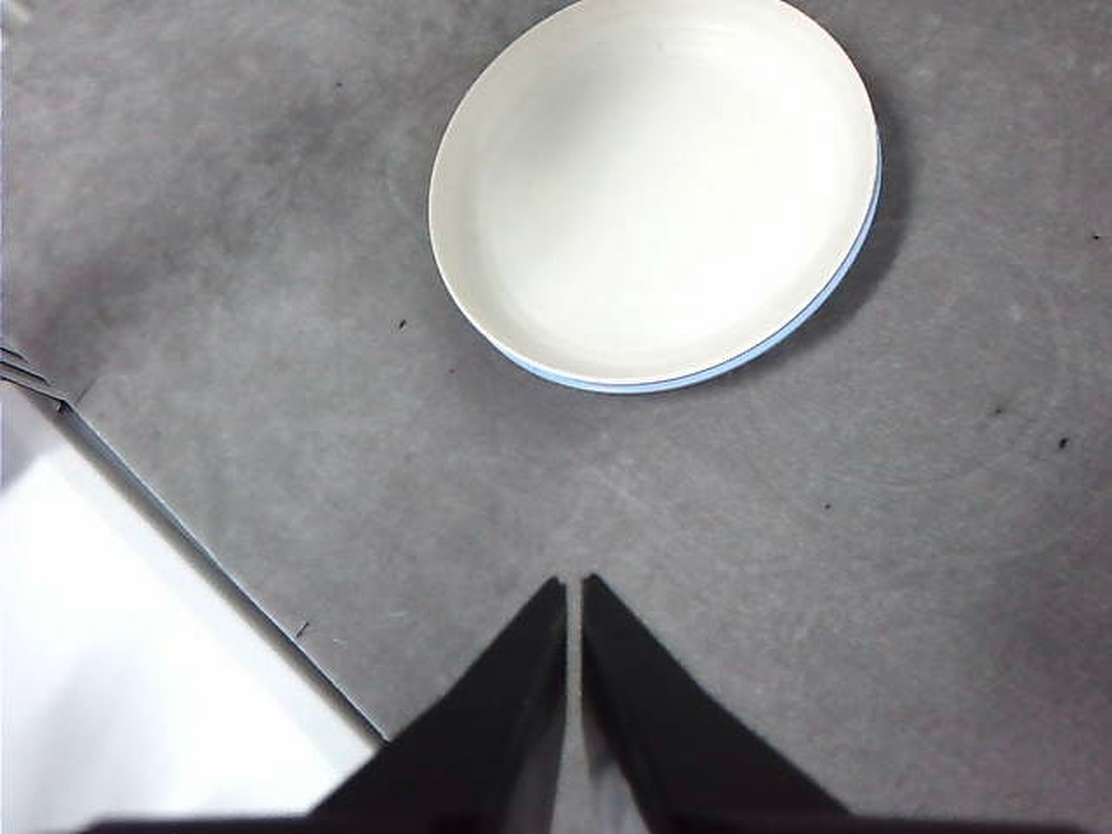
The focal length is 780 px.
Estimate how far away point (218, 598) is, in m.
0.39
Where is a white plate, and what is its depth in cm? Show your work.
Pixel: (654, 186)
Endpoints: (430, 196), (876, 196)
Span in the image = 876 - 430 = 446 px
Actual span ≈ 20.4 cm
Distance from the camera = focal length × actual span / span in the image = 780 × 20.4 / 446 = 35.7 cm
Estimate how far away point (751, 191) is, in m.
0.36
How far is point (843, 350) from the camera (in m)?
0.33
